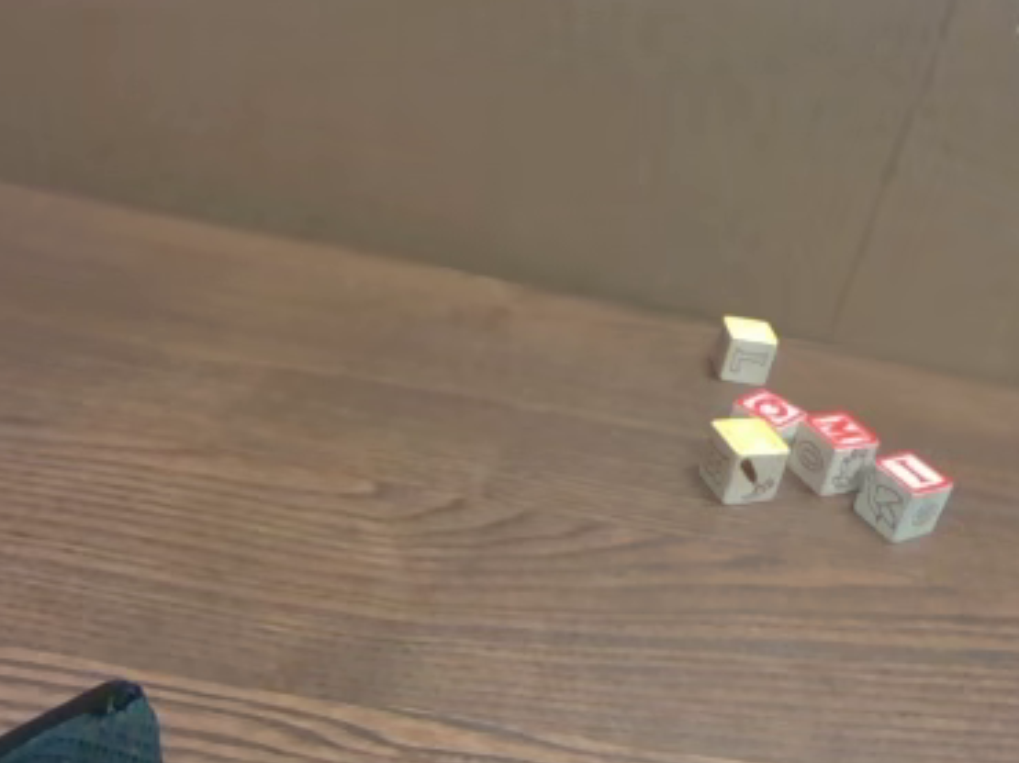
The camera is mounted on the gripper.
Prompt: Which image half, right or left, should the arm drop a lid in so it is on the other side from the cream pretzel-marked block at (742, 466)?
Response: left

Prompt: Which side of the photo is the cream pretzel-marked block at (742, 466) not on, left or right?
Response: left

